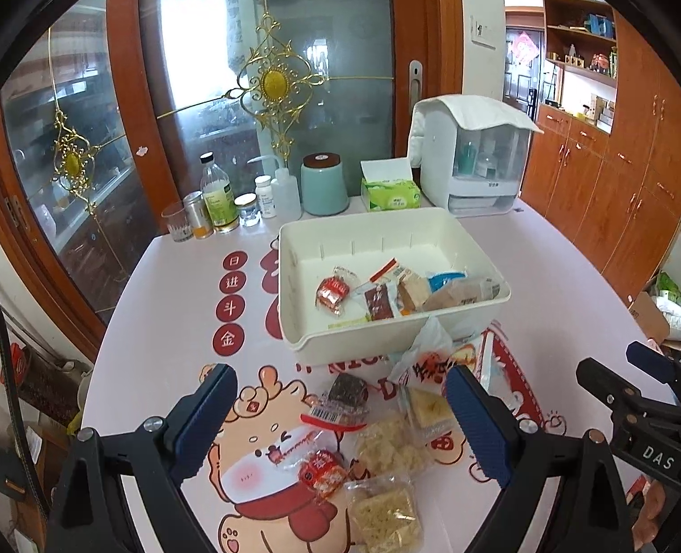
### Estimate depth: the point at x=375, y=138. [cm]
Around 66.5 centimetres.

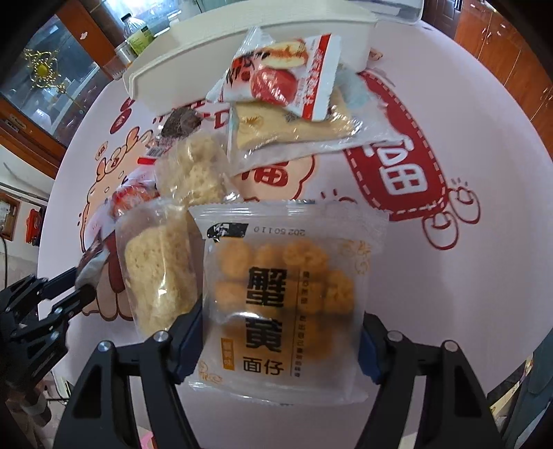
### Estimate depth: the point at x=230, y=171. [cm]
Around 16.5 centimetres.

